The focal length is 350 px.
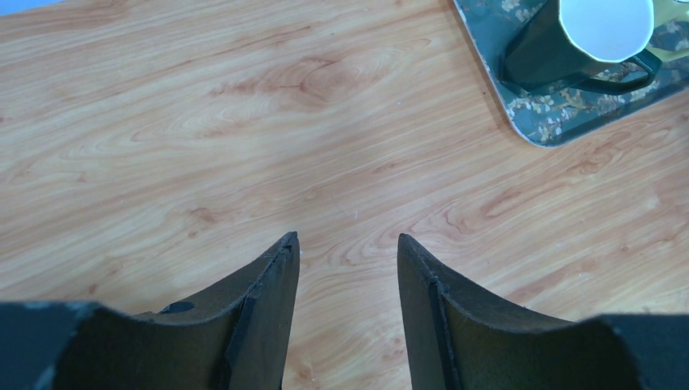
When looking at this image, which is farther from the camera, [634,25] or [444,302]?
[634,25]

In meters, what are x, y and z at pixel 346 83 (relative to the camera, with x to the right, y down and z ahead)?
(-0.004, -0.118, 0.360)

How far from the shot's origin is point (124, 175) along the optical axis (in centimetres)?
32.2

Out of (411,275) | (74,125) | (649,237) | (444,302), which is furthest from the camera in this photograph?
(649,237)

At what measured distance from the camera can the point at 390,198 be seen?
355 mm

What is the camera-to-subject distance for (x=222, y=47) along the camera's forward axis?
34.6 cm

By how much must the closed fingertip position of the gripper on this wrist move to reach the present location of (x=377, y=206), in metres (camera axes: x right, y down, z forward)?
(0.028, -0.009, 0.203)

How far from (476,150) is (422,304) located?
0.308 meters

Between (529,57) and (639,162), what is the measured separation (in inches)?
8.37

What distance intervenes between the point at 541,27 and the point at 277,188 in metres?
0.267

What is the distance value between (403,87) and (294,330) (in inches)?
10.49

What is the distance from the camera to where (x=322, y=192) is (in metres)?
0.346

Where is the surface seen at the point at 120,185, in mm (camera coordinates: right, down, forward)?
(-212, -12, 321)

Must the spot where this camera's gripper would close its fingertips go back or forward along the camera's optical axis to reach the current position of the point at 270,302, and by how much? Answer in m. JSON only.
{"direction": "back", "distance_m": 0.059}

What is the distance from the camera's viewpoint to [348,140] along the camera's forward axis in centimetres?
35.5

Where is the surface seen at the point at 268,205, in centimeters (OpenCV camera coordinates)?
(-7.9, 0.7, 33.7)

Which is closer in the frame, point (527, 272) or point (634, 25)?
point (634, 25)

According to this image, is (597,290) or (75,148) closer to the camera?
(75,148)

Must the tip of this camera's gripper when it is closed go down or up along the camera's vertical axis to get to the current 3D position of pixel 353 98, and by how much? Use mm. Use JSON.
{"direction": "up", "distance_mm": 119}

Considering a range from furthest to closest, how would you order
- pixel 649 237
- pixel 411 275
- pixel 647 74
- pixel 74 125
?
pixel 649 237
pixel 74 125
pixel 647 74
pixel 411 275

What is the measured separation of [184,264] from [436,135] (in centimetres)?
27.8

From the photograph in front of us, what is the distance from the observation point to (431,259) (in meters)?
0.112

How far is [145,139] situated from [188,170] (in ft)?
0.161

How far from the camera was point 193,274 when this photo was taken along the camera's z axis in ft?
1.056

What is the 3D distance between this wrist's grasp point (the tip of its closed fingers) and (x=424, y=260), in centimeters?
4.6

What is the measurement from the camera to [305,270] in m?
0.336

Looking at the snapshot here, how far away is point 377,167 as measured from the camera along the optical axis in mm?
356
